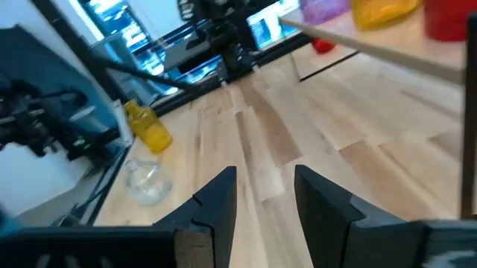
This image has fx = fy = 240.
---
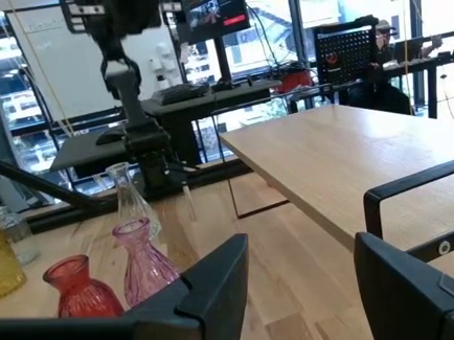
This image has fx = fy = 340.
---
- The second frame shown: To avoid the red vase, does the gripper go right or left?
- Right.
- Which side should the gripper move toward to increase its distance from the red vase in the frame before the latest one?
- Left.
